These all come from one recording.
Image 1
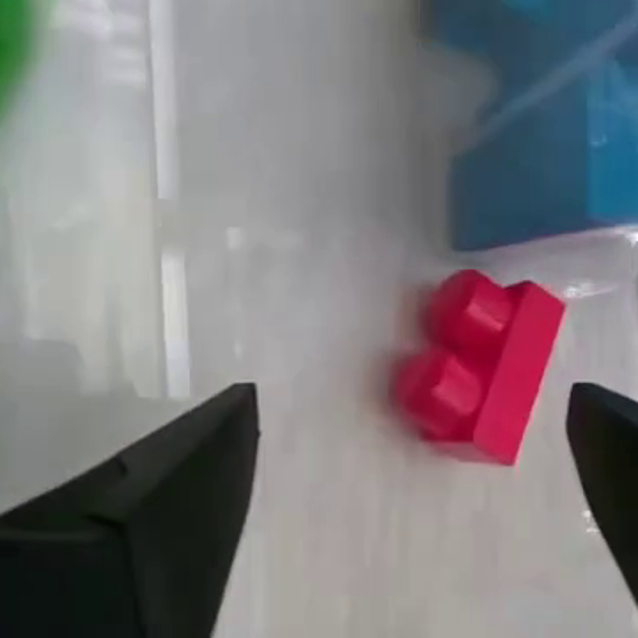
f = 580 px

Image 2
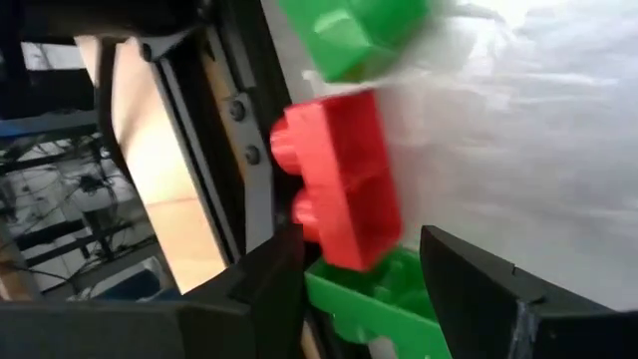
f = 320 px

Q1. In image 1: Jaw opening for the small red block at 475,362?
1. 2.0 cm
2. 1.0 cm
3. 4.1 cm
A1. 3

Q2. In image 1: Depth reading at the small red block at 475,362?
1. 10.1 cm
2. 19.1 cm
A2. 2

